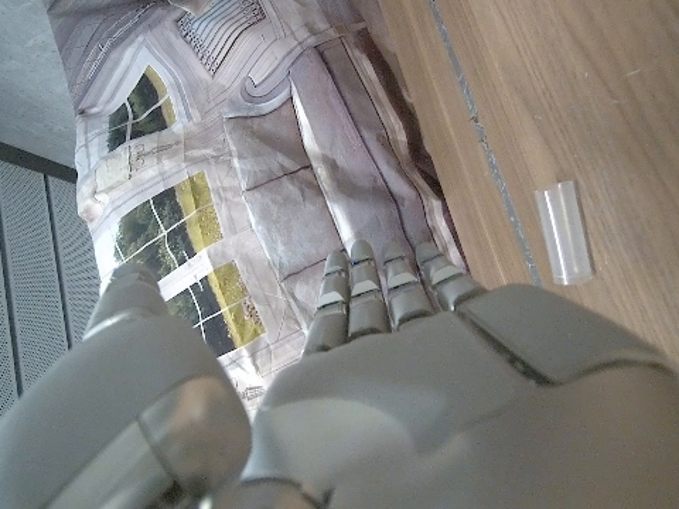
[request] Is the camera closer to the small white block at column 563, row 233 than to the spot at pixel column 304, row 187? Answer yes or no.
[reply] yes
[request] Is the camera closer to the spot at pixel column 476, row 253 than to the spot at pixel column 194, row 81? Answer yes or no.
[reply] yes
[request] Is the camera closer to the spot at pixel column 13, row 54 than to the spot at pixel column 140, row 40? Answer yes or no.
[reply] no
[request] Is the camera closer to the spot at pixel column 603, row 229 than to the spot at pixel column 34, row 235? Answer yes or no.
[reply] yes
